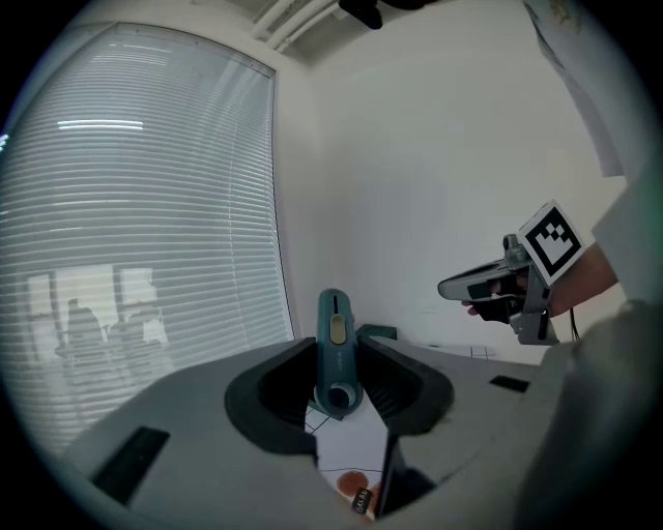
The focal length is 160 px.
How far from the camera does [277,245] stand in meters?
0.517

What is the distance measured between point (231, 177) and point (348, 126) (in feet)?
2.006

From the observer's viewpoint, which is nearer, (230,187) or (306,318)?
(230,187)

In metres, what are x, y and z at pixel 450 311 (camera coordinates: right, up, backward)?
(0.400, -0.162, -0.453)

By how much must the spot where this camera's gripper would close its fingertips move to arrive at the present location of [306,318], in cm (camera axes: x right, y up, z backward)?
(-10.6, -14.3, -43.2)

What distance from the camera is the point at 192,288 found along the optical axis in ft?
1.046

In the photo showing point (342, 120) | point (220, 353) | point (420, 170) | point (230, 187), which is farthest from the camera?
point (342, 120)

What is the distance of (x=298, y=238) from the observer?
0.570m

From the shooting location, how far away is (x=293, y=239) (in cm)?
55.0

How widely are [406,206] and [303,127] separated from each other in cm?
67.8

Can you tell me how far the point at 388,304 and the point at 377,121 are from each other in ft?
2.635

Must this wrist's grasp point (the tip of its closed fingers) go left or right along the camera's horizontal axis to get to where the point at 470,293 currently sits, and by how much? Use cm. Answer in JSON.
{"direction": "right", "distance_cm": 16.3}

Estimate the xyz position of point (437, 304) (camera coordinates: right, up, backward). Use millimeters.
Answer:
(364, -143, -479)

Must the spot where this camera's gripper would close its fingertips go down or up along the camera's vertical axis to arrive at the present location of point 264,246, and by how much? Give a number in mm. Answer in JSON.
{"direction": "up", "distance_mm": 110}

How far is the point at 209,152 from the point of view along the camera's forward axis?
0.355 metres

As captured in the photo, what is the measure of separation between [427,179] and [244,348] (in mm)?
812

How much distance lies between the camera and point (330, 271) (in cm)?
67.1

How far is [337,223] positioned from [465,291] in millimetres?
618

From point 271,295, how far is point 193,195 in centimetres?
38.7

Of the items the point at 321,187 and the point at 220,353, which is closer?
the point at 220,353

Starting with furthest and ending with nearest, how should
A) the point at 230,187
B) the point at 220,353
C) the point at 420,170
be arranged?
the point at 420,170
the point at 230,187
the point at 220,353

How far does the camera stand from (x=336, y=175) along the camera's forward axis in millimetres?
699

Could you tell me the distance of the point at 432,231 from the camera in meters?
0.477

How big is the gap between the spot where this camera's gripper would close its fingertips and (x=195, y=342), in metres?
0.433

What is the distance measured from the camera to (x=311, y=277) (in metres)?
0.588

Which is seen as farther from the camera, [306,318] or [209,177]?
[306,318]

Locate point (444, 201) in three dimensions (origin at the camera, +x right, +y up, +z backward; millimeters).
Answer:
(375, 212, -441)
